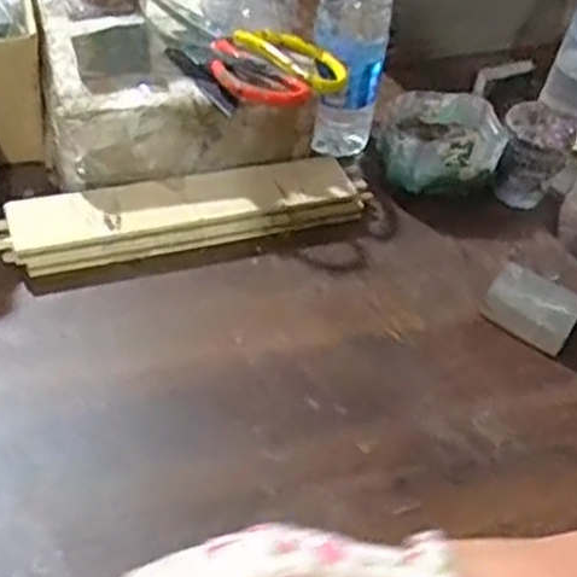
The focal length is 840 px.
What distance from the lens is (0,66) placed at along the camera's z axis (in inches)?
25.74

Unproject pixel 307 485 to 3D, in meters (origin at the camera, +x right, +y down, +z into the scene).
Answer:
(0.012, 0.129, 0.546)

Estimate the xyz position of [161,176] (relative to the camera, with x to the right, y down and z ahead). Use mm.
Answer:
(-105, -92, 691)

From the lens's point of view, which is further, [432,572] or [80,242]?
[80,242]

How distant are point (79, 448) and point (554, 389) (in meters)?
0.35

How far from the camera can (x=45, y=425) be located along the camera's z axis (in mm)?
561

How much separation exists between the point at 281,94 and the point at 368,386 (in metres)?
0.24

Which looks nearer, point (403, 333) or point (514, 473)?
point (514, 473)

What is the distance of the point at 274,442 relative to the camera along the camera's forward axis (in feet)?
1.86

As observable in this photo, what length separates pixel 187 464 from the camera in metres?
0.55

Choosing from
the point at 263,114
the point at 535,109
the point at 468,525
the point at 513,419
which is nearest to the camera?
the point at 468,525

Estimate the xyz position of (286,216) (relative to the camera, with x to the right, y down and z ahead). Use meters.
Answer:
(-0.002, -0.060, 0.697)

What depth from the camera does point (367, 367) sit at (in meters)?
0.62

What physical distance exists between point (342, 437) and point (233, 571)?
0.28 m

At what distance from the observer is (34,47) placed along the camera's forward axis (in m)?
0.68

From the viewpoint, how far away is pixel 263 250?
0.70 metres

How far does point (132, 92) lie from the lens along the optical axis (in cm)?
65.2

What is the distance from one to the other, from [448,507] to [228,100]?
351mm

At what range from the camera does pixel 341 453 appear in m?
0.57

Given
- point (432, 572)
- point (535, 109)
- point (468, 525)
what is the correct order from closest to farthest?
point (432, 572) < point (468, 525) < point (535, 109)

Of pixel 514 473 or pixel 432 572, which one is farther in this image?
pixel 514 473

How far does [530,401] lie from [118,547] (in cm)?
31.0

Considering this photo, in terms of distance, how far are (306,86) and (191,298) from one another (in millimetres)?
195
